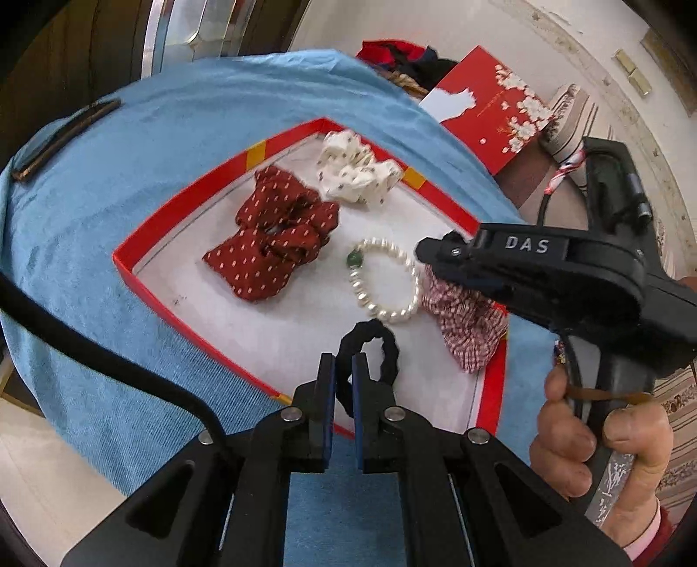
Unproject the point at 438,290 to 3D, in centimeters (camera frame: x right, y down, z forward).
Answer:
(7.0, -0.1, 19.7)

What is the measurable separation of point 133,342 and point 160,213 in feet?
0.247

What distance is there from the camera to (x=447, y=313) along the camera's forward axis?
0.193m

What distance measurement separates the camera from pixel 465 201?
365 mm

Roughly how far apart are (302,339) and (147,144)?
232 mm

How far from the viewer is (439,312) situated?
19.8 centimetres

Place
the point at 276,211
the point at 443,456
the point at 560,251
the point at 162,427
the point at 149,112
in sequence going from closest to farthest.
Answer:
the point at 443,456
the point at 560,251
the point at 162,427
the point at 276,211
the point at 149,112

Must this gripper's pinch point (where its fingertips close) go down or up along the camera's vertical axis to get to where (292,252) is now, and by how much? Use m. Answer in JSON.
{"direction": "up", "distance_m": 0.058}

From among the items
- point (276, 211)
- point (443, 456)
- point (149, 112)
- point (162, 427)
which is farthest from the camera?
point (149, 112)

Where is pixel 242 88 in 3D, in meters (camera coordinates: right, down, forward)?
(-0.143, -0.281, 0.270)

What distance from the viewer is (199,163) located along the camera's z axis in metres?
0.186

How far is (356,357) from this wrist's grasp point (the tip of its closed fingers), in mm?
19

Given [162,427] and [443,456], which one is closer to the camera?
[443,456]

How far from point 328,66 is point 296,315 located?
536mm

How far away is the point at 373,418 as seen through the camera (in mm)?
80

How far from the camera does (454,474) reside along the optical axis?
0.063m

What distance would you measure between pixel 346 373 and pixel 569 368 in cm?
10.9

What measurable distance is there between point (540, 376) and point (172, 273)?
39.3cm

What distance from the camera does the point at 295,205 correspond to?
6.45 inches

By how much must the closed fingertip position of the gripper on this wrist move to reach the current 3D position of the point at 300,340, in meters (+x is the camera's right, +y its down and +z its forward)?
(-0.027, -0.006, 0.024)

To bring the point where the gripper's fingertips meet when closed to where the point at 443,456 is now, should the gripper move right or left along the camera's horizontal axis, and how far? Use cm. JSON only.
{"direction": "right", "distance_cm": 2.6}

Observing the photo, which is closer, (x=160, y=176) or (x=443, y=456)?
(x=443, y=456)

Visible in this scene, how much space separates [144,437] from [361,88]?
60.6 cm

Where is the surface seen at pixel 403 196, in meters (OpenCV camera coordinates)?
(0.063, -0.105, 0.278)

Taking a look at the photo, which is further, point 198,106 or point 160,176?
point 198,106

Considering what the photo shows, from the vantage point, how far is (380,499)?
0.129m

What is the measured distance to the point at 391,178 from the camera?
0.216m
